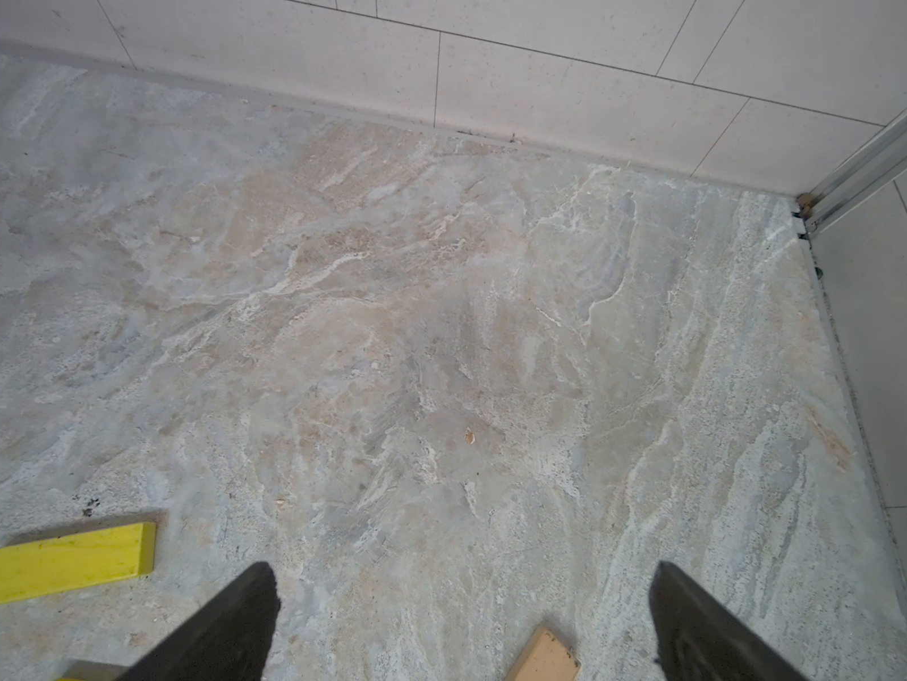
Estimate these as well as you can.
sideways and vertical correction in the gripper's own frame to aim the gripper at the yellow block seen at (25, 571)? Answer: The gripper should go 0.263 metres to the left and 0.121 metres down.
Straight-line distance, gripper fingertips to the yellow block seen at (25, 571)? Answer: Around 0.303 metres, I'd say.
